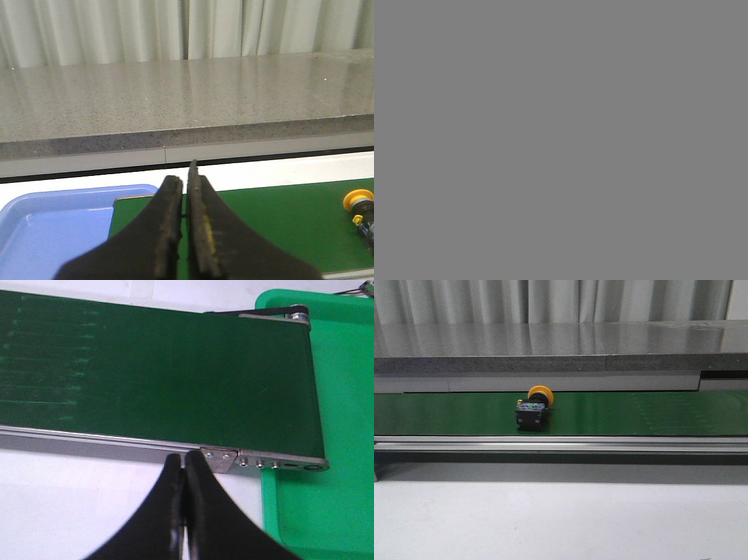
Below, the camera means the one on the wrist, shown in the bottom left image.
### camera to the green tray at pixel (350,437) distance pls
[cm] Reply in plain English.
Along the camera's viewing axis, the green tray at pixel (350,437) is 38.3 centimeters out.

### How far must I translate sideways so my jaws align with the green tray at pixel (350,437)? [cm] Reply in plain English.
The arm's lateral step to align the jaws with the green tray at pixel (350,437) is 18.3 centimeters to the right.

